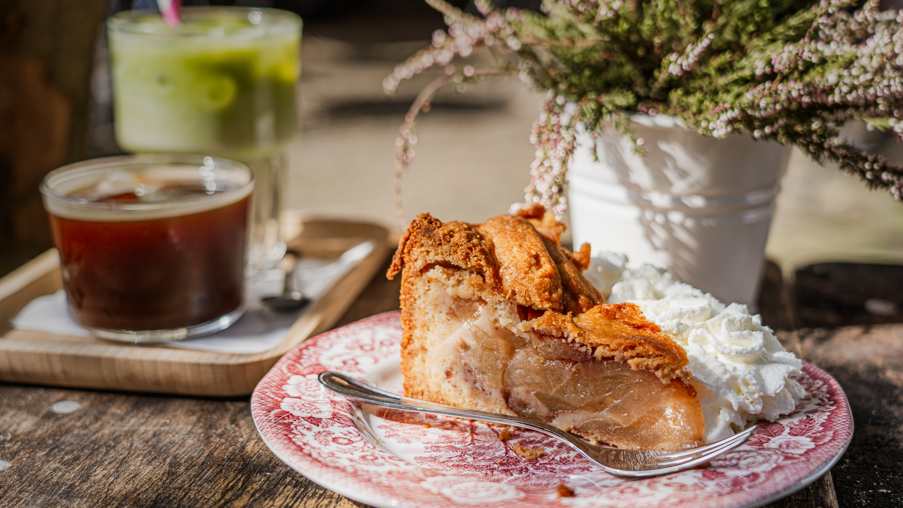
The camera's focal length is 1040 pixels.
Who's closer to the camera, the whipped cream swirl or the white paper napkin?

whipped cream swirl

Is the glass of green iced drink located more distant from the camera compared to the silver fork?

Yes.

how far away is the slice of apple pie from the camera in this shot
Give it in centimeters. No need to be exact.

36

Give the depth of the white ceramic flower pot relative to the camera. Give it in centimeters. No need to be exact.

44

Distance from the point at (148, 435) to the silver fork at (582, 447)? Give it in centimeters. No need to be exact.

16

